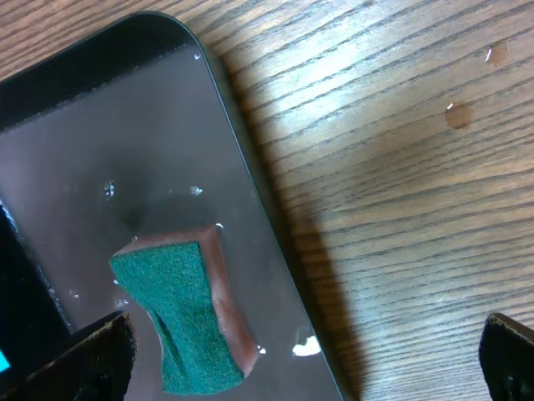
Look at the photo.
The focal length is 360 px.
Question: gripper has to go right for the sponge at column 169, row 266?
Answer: no

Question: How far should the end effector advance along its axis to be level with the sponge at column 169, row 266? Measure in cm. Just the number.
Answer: 8.6

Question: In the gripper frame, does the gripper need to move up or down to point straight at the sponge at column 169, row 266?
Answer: down

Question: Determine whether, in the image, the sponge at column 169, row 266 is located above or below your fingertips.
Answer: above

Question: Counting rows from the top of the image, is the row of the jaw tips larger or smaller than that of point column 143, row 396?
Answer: smaller

